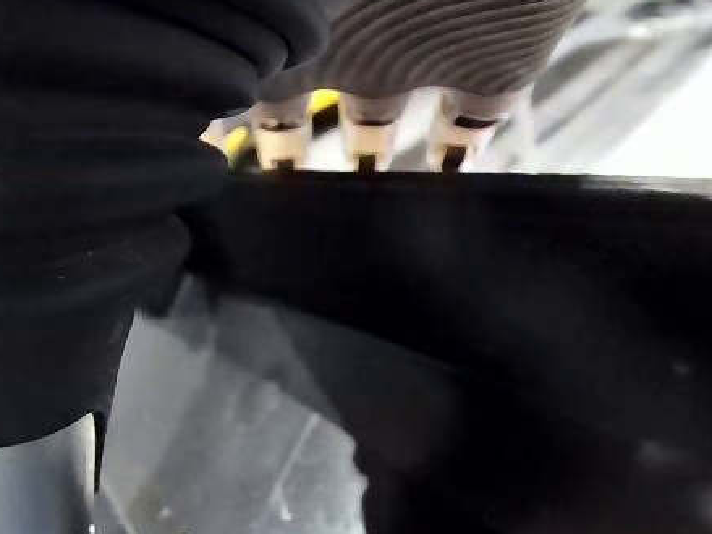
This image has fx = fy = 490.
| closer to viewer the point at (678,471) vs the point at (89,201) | The point at (89,201). |
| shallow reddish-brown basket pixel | Not in this picture. |
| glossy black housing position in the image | (560,298) |
